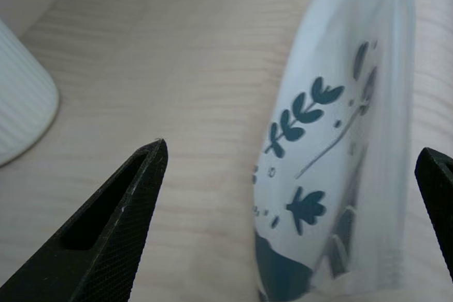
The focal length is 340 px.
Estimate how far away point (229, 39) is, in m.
0.253
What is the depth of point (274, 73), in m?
0.226
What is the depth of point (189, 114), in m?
0.216
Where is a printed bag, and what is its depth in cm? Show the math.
Location: (332, 160)
Endpoints: (262, 145), (409, 144)
Size in the image = sqrt((409 - 262)^2 + (145 - 144)^2) = 147 px
Actual size: about 8.0 cm
Distance = focal length * actual size / size in the image = 340 * 8.0 / 147 = 18.5 cm
